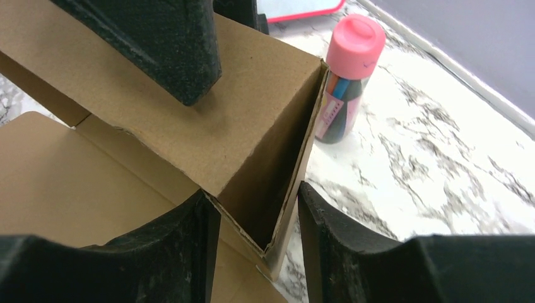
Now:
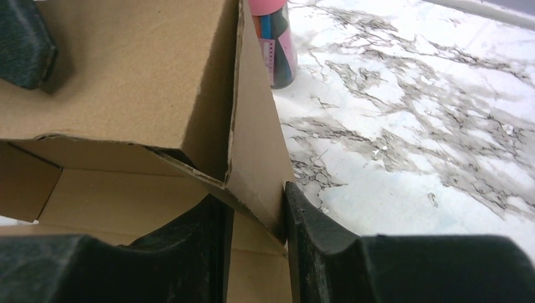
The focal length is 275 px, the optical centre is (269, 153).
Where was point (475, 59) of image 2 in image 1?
[529, 195]
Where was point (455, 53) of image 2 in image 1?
[510, 180]
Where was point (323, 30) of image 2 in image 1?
[386, 99]
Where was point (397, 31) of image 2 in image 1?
[459, 130]
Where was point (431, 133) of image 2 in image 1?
hidden
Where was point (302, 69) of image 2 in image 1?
[353, 132]
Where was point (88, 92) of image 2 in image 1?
moved
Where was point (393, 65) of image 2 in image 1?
[445, 166]
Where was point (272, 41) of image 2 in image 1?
[341, 103]
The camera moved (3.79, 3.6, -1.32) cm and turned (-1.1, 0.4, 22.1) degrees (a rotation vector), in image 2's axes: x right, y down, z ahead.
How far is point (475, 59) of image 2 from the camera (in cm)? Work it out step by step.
Match in image 1: (529, 195)
Lens distortion: small
Without the rotation = (529, 195) rotated by (1.1, -0.4, -22.1) degrees = (521, 90)
Parallax in x = 521 - 475 = 46 px
Pixels from centre = 521 - 269 = 252 px
Depth = (focal length * move right - pixels from centre * move ahead) / parallax = (275 * 3.79 - 252 * (-1.32)) / 46 = (1042.25 - (-332.64)) / 46 = 1374.89 / 46 = 29.9 cm
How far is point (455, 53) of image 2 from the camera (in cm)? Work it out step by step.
Match in image 1: (510, 180)
Lens distortion: small
Without the rotation = (510, 180) rotated by (1.1, -0.4, -22.1) degrees = (499, 83)
Parallax in x = 499 - 455 = 44 px
Pixels from centre = 499 - 269 = 230 px
Depth = (focal length * move right - pixels from centre * move ahead) / parallax = (275 * 3.79 - 230 * (-1.32)) / 44 = (1042.25 - (-303.6)) / 44 = 1345.85 / 44 = 30.6 cm
